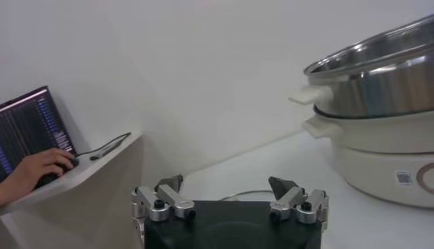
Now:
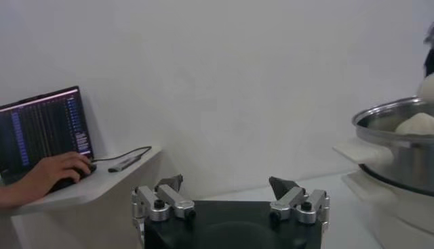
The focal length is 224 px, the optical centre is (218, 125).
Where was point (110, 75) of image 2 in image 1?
[77, 69]
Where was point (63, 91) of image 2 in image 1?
[32, 93]
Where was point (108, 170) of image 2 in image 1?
[90, 159]
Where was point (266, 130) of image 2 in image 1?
[237, 99]
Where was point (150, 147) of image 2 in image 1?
[129, 133]
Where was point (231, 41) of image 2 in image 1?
[190, 17]
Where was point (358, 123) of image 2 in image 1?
[310, 73]
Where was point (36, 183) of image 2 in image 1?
[19, 180]
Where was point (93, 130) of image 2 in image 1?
[71, 127]
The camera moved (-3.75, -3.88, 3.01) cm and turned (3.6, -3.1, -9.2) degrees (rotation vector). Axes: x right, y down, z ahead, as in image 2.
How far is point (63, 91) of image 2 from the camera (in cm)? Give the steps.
Same point in image 1: (32, 93)
Lens distortion: small
Without the rotation = (32, 93) rotated by (-3.6, 3.1, 9.2) degrees = (59, 81)
Parallax in y = 81 - 91 = -10 px
Pixels from centre = 81 - 125 = -44 px
Depth = (focal length * move down - pixels from centre * move ahead) / parallax = (224 * (-3.88) - (-44) * 3.01) / (-10) = (-869.12 - (-132.44)) / (-10) = -736.68 / (-10) = 73.7 cm
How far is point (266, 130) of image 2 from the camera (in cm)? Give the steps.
Same point in image 1: (237, 99)
Lens distortion: small
Without the rotation = (237, 99) rotated by (-3.6, 3.1, 9.2) degrees = (252, 117)
Parallax in x = 252 - 266 = -14 px
Pixels from centre = 252 - 218 = 34 px
Depth = (focal length * move right - pixels from centre * move ahead) / parallax = (224 * (-3.75) - 34 * 3.01) / (-14) = (-840 - 102.34) / (-14) = -942.34 / (-14) = 67.3 cm
